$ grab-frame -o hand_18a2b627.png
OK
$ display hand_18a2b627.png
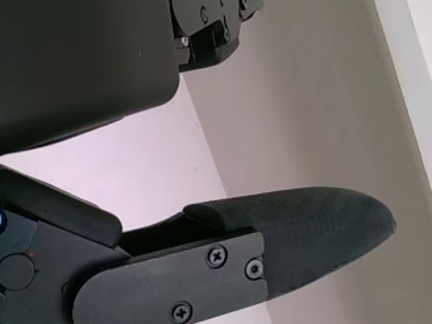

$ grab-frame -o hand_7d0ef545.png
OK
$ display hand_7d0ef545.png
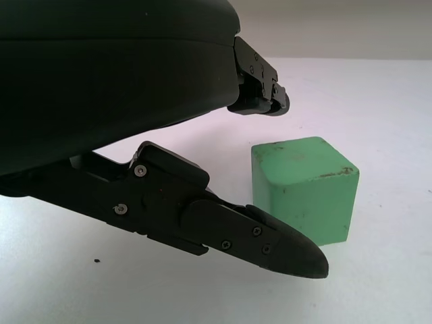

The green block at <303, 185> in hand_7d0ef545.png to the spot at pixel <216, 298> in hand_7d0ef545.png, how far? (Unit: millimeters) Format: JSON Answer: {"result_mm": 75}
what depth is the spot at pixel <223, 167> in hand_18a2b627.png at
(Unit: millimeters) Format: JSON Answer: {"result_mm": 589}
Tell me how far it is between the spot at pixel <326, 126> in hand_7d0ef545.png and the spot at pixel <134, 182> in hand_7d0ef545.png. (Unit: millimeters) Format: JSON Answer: {"result_mm": 259}
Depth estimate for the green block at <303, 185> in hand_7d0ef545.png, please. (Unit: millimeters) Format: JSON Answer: {"result_mm": 135}
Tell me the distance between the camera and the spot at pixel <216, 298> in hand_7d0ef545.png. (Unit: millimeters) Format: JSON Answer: {"result_mm": 140}
